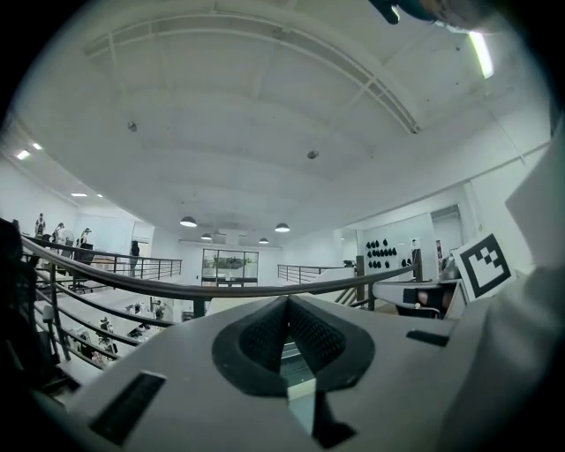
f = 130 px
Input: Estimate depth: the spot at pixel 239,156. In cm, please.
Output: 273.4 cm.
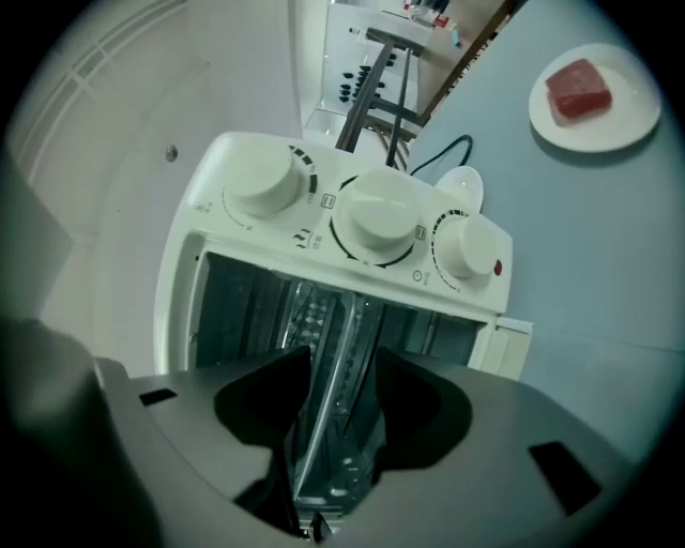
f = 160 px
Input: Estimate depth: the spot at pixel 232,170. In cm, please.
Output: 6.1 cm.
